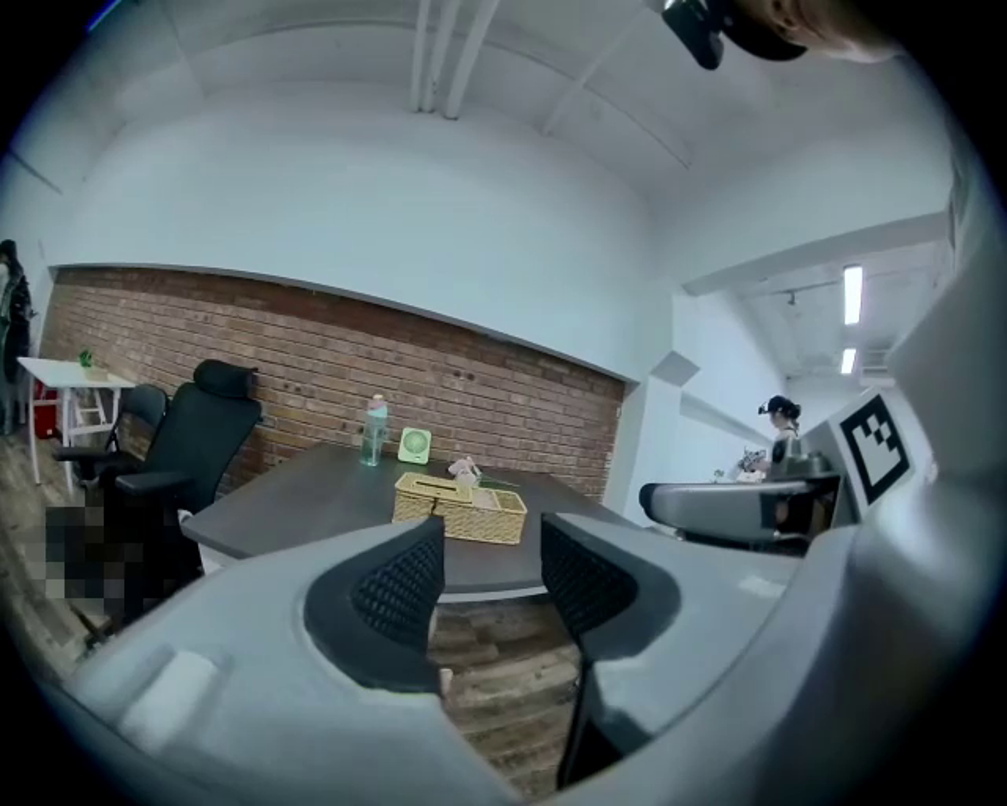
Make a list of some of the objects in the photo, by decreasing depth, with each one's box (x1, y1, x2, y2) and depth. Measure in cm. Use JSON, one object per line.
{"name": "green square clock", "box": [398, 428, 431, 464], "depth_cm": 105.9}
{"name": "white plush toy", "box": [448, 457, 481, 486], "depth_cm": 90.0}
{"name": "teal water bottle", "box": [360, 394, 389, 466], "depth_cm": 84.6}
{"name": "yellow woven basket", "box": [393, 474, 527, 545], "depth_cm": 52.2}

